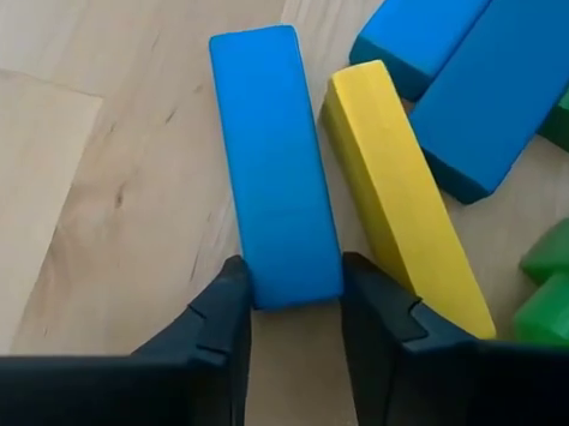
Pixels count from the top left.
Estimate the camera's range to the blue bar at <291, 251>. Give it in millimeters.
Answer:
Depth: 94mm.
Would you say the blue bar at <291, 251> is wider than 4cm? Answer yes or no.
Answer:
No
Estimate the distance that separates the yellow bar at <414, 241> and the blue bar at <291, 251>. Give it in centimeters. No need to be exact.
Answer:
approx 3cm
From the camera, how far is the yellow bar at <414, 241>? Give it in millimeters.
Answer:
I'd say 86mm.
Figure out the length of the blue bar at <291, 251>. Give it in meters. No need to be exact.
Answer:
I'd guess 0.07m.
